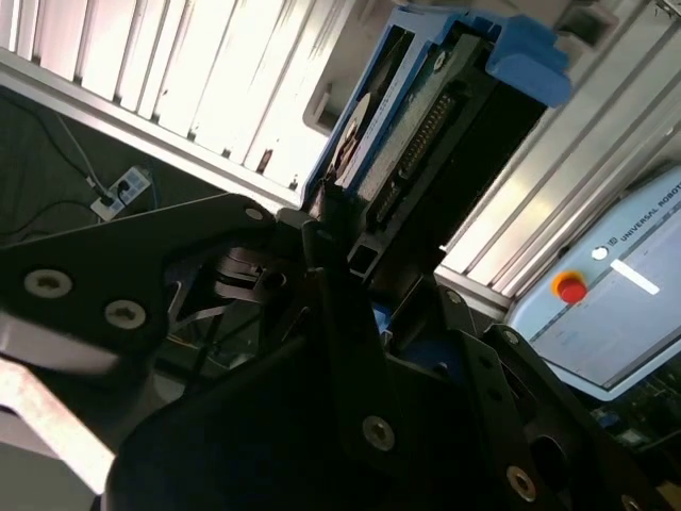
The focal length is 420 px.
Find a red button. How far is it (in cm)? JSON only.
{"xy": [570, 290], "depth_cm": 47.6}
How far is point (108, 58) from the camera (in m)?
0.410
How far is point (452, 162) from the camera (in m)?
0.105
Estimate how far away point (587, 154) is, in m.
0.449
